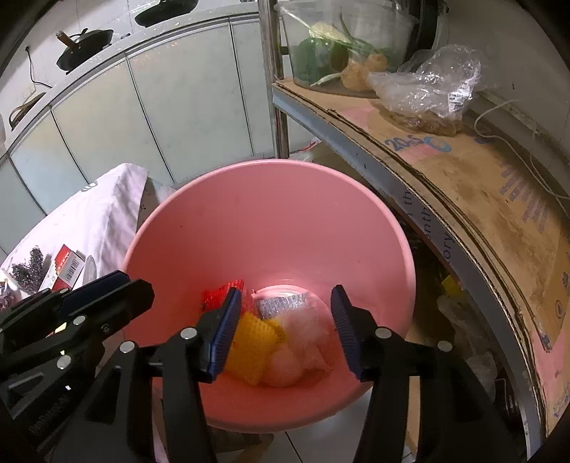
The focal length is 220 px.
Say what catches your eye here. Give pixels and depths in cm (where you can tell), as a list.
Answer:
- pink plastic bin (270, 220): 24.8 cm
- steel wool scourer (29, 271)
- metal shelf (356, 150): 20.5 cm
- silver foil wrapper (281, 304)
- crumpled clear plastic bag (431, 86)

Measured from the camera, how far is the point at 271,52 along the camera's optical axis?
308 millimetres

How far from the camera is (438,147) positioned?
16.4cm

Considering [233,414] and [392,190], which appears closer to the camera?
[233,414]

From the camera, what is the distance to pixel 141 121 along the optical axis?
643mm

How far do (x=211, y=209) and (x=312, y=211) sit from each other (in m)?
0.105

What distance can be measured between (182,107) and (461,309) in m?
1.035

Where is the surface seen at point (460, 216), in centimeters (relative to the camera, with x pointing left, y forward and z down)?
(-12.4, 11.9, -1.4)

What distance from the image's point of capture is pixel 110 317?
70 millimetres

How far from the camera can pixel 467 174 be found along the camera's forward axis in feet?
0.454

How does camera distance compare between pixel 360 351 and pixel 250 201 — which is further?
pixel 250 201

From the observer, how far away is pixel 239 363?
0.227 meters

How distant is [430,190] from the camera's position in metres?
0.141

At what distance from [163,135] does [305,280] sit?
2.710 feet

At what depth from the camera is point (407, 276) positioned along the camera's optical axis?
4.83 inches

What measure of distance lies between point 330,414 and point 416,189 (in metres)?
0.162

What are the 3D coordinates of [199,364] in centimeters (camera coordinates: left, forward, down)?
(3.0, 6.4, 4.6)

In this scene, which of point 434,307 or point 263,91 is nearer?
point 434,307
